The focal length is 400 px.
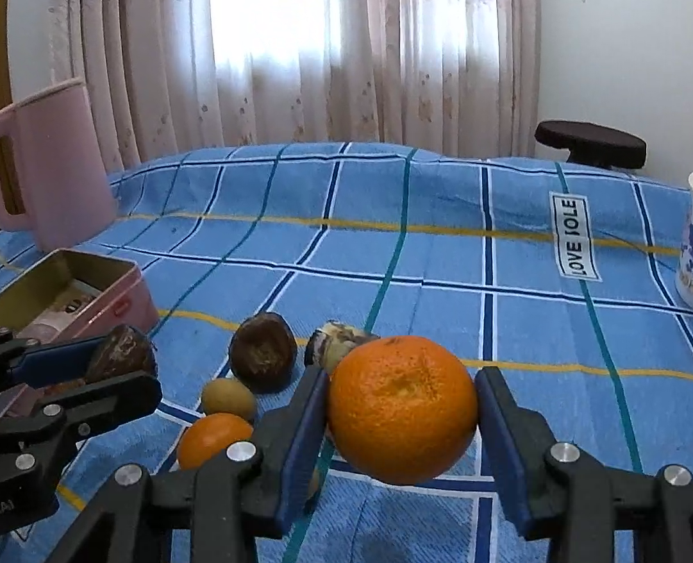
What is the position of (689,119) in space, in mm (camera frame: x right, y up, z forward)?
(1853, 907, 1408)

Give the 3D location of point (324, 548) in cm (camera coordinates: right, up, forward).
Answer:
(-1.3, -10.8, 13.4)

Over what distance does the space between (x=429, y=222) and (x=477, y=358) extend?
0.168m

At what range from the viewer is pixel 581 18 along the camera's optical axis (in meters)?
1.623

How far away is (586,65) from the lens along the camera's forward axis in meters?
1.742

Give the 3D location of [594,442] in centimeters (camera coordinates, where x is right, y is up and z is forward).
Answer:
(11.6, -7.9, 15.0)

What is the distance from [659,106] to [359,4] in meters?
1.744

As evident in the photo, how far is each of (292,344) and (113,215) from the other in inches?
17.04

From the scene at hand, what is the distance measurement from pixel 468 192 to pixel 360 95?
1.157 metres

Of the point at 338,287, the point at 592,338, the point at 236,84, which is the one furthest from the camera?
the point at 236,84

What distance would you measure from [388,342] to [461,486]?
8.6cm

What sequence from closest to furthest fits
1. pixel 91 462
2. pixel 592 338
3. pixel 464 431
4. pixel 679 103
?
pixel 464 431, pixel 91 462, pixel 592 338, pixel 679 103

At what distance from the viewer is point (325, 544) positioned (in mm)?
135

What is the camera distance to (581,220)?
0.983ft

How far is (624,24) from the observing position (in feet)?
4.743

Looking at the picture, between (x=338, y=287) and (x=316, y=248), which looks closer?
(x=338, y=287)

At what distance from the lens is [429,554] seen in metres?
0.125

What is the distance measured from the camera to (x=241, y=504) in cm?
6.8

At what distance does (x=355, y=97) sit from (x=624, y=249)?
1.256 metres

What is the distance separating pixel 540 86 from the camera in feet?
6.595

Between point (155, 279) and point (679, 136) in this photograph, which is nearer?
point (155, 279)

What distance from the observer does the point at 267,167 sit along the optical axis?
0.433 metres

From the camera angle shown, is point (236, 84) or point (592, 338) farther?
point (236, 84)
